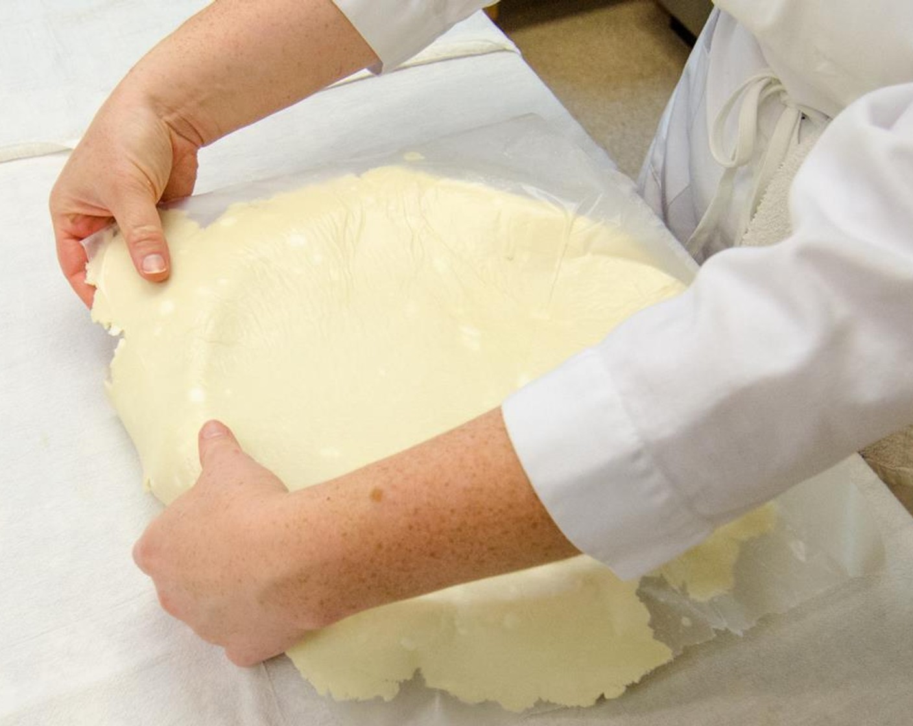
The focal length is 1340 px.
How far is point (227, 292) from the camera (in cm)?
79.3
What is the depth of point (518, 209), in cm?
85.6
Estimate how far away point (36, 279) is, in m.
0.90
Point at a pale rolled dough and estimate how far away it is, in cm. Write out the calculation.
Position in the image: (385, 381)
Edges: (239, 207), (618, 691)
Apparent size = sqrt((618 - 239)^2 + (691 - 207)^2) = 615 px
Actual size ≈ 36.1 cm
Distance from the camera = focal length * actual size / apparent size = 1340 * 36.1 / 615 = 78.7 cm
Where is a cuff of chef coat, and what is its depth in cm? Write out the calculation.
Position in the image: (599, 469)
Edges: (535, 380), (663, 562)
Apparent size = sqrt((663 - 535)^2 + (562 - 380)^2) = 223 px
Actual size ≈ 10.1 cm
Distance from the camera = focal length * actual size / apparent size = 1340 * 10.1 / 223 = 60.7 cm
